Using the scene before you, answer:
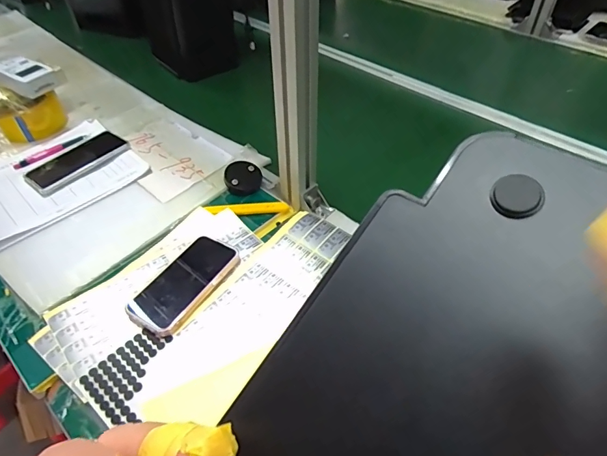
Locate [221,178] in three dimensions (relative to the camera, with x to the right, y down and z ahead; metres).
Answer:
(-0.132, -0.080, 0.690)

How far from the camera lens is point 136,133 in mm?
784

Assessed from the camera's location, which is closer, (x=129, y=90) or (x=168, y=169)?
(x=168, y=169)

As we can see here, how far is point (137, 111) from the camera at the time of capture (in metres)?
0.85

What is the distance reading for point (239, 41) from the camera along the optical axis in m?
1.06

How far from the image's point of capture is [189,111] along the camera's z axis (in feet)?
3.56

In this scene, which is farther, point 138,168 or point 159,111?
point 159,111

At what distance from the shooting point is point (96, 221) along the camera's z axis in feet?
2.10

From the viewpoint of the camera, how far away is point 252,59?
1.01 metres

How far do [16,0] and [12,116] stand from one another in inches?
39.29

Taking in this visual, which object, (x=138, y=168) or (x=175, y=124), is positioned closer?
(x=138, y=168)

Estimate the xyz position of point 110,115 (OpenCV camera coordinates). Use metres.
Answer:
(-0.383, -0.223, 0.850)

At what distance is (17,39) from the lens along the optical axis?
3.683 ft

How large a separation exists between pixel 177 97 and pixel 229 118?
0.14 meters

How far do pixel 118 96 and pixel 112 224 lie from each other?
0.39 m

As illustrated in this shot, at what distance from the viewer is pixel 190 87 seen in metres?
1.04

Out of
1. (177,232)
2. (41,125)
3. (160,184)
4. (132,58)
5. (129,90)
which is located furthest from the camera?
(132,58)

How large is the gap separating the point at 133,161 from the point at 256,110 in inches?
17.81

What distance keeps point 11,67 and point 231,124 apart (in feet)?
1.65

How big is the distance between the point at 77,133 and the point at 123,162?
140 millimetres

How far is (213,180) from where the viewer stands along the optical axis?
690mm

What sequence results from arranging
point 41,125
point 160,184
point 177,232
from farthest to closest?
1. point 41,125
2. point 160,184
3. point 177,232

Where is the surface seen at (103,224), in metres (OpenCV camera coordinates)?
(-0.298, -0.005, 0.638)
